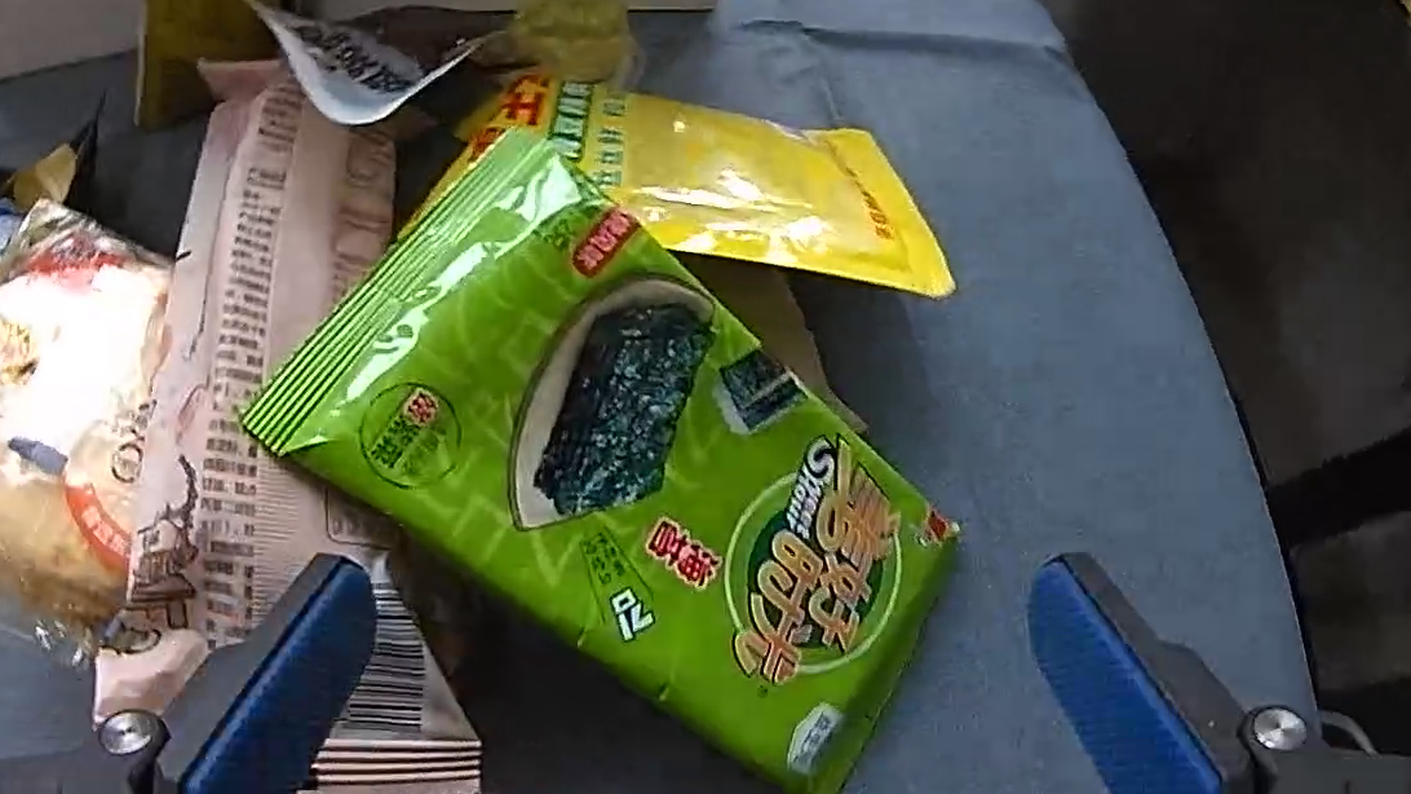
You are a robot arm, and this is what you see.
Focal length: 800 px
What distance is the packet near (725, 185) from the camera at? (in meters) About 0.186 meters.
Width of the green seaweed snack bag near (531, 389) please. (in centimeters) Maybe 6.8 centimeters.
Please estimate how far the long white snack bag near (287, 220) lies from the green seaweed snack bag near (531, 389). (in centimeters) Somewhere around 6.5 centimeters.
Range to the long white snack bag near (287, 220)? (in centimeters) I'd say 14.7 centimeters.
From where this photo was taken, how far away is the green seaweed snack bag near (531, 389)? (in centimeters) The green seaweed snack bag near (531, 389) sits about 13.8 centimeters away.
